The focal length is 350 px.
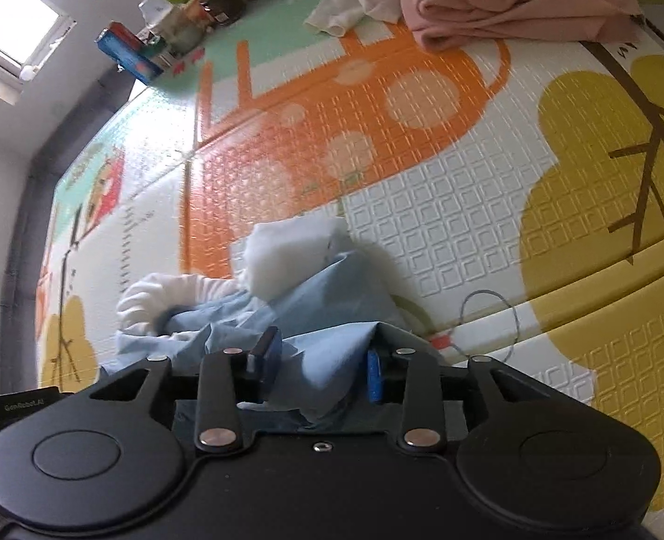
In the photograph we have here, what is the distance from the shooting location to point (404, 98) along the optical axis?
27.6 cm

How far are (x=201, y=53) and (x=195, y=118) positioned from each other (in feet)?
0.607

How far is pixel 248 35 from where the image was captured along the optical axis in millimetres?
437

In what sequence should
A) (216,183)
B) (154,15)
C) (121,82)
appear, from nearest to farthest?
(216,183) < (154,15) < (121,82)

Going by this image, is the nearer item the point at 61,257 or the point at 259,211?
the point at 259,211

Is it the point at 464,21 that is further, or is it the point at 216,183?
the point at 216,183

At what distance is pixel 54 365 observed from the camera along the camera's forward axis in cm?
44.3

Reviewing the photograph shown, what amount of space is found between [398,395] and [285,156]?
271 mm

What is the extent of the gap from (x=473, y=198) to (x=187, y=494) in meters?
0.241

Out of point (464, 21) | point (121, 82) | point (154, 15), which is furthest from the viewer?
point (121, 82)

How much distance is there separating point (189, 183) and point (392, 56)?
260 millimetres

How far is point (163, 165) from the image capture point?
1.347 feet

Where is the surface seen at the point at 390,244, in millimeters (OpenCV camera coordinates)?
(42, -18, 248)

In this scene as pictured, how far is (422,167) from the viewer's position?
0.252 meters

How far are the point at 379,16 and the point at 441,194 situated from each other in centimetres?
25.2

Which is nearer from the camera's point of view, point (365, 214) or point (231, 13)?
point (365, 214)

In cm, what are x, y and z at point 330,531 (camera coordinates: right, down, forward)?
(0.0, 3.4, 3.6)

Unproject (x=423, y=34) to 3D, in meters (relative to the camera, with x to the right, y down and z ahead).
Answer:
(0.088, -0.221, 0.266)

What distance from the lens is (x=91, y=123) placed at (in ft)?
3.964

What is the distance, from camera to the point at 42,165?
128.1 cm

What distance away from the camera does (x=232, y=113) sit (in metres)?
0.378

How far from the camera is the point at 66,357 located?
0.415 meters

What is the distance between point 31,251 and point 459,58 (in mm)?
1785
